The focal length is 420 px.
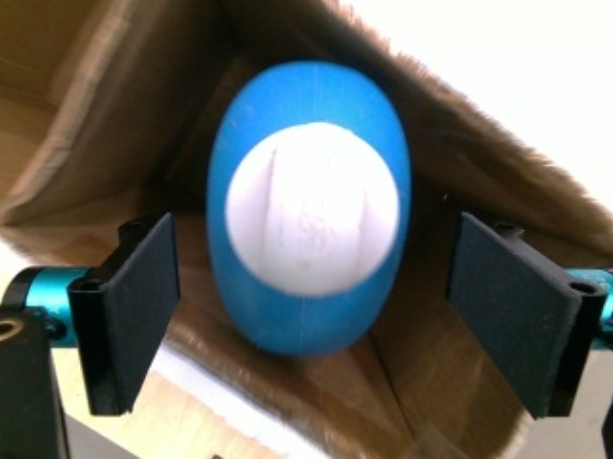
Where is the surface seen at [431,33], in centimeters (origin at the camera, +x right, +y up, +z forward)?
(7.6, 11.9, 25.7)

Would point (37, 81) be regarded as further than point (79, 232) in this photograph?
Yes

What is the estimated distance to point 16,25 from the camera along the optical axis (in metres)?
0.202

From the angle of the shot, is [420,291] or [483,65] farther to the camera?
[483,65]

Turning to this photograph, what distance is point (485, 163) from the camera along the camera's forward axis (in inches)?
5.14

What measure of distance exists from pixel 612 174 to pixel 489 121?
22.5cm

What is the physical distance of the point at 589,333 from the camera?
7.1 cm

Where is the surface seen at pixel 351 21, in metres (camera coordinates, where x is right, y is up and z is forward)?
(0.011, 0.050, 0.100)

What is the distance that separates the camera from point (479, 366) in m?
0.160

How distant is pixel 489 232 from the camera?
91 millimetres

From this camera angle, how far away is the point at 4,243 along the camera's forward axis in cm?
10.4

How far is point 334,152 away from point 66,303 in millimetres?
65

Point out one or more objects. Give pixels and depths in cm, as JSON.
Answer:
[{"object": "round white cap", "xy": [313, 207], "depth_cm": 10.1}]

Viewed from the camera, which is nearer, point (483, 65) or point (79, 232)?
point (79, 232)

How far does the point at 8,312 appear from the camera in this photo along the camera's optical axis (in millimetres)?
63

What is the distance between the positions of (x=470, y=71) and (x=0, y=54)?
264 millimetres

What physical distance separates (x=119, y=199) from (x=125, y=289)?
0.118 m

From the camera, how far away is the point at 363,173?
10.1 centimetres
